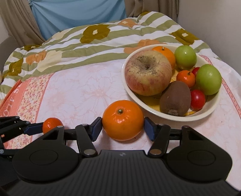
Grasp planning: width of the larger orange at (123, 120)? I need it in centimeters.
=> about 5.4cm
Quick one: depth of the flowered quilt at (90, 39)? I need it in centimeters.
=> about 75.0cm
